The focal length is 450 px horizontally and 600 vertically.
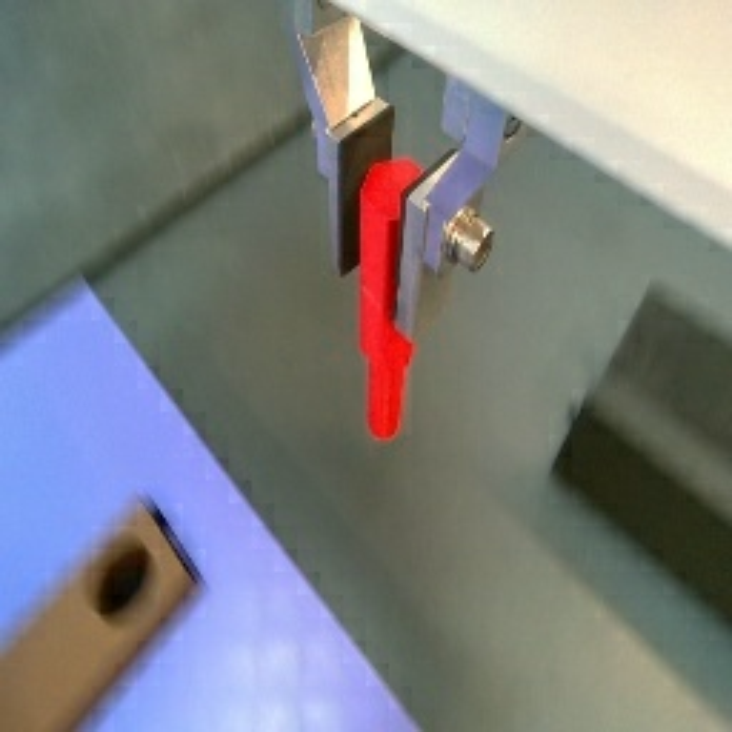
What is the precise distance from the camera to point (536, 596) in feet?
0.638

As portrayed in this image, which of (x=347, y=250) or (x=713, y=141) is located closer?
(x=713, y=141)

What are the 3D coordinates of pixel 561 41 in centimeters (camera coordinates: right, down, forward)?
(2.8, -3.3, 6.0)

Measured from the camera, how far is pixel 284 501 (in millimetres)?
218

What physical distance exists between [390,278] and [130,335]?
0.200 m

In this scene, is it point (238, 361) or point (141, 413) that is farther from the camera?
point (238, 361)

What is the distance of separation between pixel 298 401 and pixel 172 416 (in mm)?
78

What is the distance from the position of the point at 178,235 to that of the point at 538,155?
272 millimetres

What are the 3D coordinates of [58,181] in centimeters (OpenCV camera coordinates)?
(-18.7, -8.8, 27.7)

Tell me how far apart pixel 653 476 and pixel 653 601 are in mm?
47

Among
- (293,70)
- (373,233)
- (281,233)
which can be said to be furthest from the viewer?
(293,70)

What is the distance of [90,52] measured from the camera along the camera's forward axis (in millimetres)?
286

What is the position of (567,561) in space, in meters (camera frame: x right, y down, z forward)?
(0.095, 0.065, 0.201)

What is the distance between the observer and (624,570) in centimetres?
19.8

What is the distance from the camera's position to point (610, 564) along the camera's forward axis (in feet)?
0.654

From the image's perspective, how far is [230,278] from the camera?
29.0 centimetres

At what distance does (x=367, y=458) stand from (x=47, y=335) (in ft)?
0.506

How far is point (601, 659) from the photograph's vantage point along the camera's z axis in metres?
0.182

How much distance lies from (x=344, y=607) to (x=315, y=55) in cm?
16.0

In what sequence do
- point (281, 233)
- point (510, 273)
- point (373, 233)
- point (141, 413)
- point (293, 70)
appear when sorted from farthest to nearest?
point (293, 70)
point (281, 233)
point (510, 273)
point (141, 413)
point (373, 233)

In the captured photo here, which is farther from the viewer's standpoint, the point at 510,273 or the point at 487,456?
the point at 510,273

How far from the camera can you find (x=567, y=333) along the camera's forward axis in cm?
26.2

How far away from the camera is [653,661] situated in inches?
7.14
